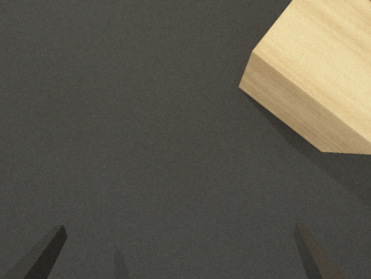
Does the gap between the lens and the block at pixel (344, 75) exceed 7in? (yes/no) no
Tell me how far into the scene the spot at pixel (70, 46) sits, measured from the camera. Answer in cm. 14.7cm
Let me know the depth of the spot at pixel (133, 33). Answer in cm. 14.3cm
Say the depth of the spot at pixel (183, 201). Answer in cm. 13.8cm
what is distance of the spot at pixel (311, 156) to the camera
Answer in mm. 131mm
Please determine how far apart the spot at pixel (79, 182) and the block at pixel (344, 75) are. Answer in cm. 13.1cm
